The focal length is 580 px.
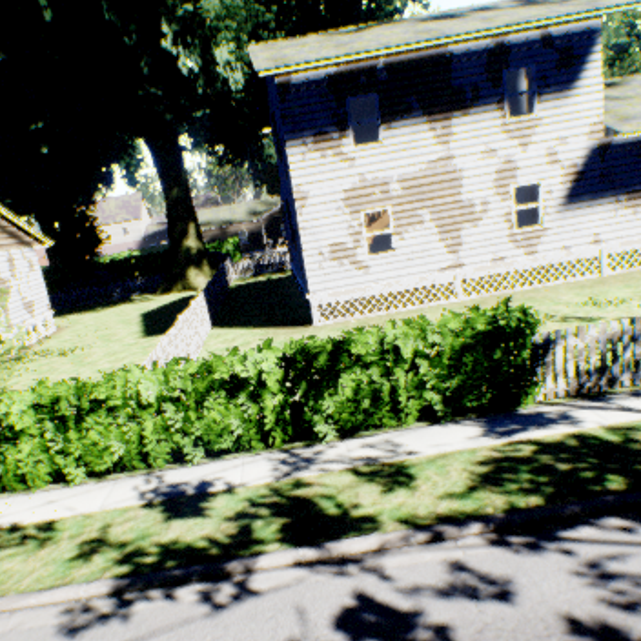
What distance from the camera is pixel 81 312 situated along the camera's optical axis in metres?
37.2

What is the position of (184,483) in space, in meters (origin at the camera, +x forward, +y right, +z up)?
(9.16, -2.22, -2.68)

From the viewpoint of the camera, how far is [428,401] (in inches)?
399

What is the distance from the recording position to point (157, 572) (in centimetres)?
675

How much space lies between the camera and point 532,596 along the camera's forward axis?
18.8 feet

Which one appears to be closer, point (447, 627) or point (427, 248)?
point (447, 627)

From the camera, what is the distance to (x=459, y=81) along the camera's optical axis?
19446 millimetres

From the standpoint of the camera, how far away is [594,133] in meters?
20.2

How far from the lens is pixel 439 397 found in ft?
33.3

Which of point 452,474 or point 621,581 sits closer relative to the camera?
point 621,581

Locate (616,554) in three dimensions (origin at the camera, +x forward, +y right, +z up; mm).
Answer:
(6217, 3118, -2507)

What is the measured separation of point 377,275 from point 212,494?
12.8 meters

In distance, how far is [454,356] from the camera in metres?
10.1

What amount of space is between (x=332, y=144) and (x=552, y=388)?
11.8 metres

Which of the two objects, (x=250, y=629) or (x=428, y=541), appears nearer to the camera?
(x=250, y=629)

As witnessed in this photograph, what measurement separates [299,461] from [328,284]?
37.1ft

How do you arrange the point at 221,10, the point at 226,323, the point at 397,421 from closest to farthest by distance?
the point at 397,421 < the point at 226,323 < the point at 221,10

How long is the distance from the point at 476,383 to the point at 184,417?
5.00m

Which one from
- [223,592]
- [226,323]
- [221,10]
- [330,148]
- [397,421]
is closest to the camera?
[223,592]

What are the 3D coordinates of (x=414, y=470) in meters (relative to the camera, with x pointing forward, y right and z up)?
(8.49, 1.35, -2.23)

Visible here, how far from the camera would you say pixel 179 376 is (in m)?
9.76

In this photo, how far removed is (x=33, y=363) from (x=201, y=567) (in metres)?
18.4

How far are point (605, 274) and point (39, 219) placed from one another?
200 ft
